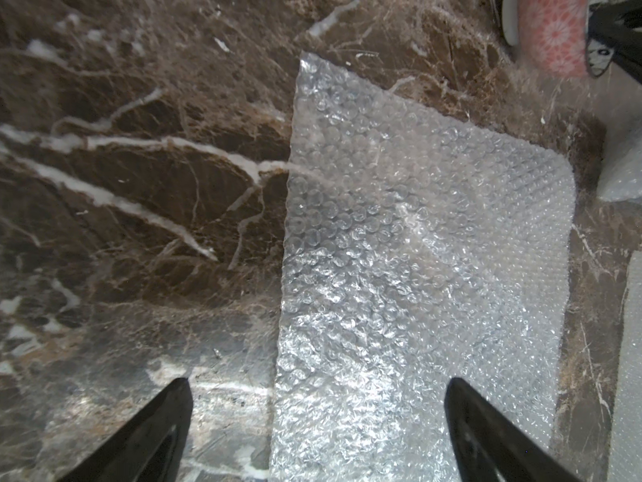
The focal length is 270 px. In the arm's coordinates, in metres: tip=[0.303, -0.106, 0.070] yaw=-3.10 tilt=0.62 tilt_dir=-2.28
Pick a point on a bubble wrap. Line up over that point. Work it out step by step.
Bubble wrap: at (429, 206)
Where the gripper would land: (269, 335)
Gap right in the image ≈ 0.120 m
Gap up in the image ≈ 0.071 m
Image right, in the arm's axes = (cos(yaw), sin(yaw)) = (cos(-3.10), sin(-3.10)) = (-0.999, -0.042)
Image up, in the arm's axes = (-sin(yaw), cos(yaw)) = (0.042, -0.999)
Move = gap right * image right + gap up * image up = 0.120 * (-0.999, -0.042) + 0.071 * (0.042, -0.999) = (-0.117, -0.076) m
Target = tip + move = (0.303, -0.106) + (-0.117, -0.076) = (0.186, -0.182) m
Distance to move = sqrt((-0.117)^2 + (-0.076)^2) = 0.140 m
Lined up already (within 0.02 m)? 0.140 >= 0.02, so no
